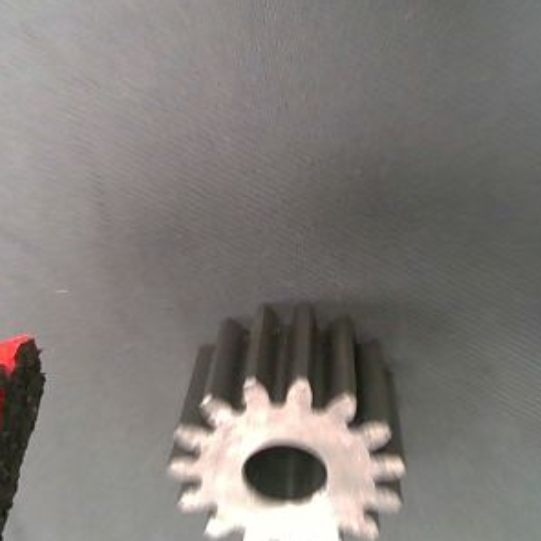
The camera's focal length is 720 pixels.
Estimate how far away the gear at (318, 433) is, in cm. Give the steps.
Physical span ≈ 3.9 cm
Edge pixels: (176, 440), (397, 430)
Span in the image = √((397 − 176)² + (440 − 430)²) = 221 px
Distance = focal length × physical span / span in the image = 720 × 3.9 / 221 = 12.7 cm
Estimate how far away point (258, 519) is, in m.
0.135
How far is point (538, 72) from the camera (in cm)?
12.3
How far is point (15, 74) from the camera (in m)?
0.131
